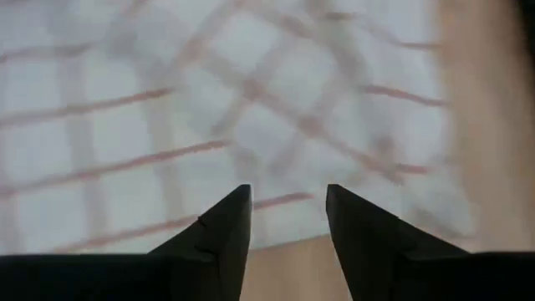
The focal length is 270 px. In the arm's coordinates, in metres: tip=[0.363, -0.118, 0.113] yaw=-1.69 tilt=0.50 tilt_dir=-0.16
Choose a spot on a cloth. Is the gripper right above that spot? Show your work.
Cloth: at (177, 99)
Where the gripper would land: (275, 193)
Offset right in the image ≈ -0.087 m
Offset up in the image ≈ 0.082 m
Image right, in the arm's axes = (cos(yaw), sin(yaw)) = (cos(-1.69), sin(-1.69)) = (-0.119, -0.993)
Image up, in the arm's axes = (-sin(yaw), cos(yaw)) = (0.993, -0.119)
Move = offset right * image right + offset up * image up = -0.087 * (-0.119, -0.993) + 0.082 * (0.993, -0.119) = (0.092, 0.077) m
New position = tip + move = (0.363, -0.118) + (0.092, 0.077) = (0.455, -0.041) m
Distance to move = sqrt(0.092^2 + 0.077^2) = 0.120 m
Lined up (within 0.02 m)? 0.120 >= 0.02, so no
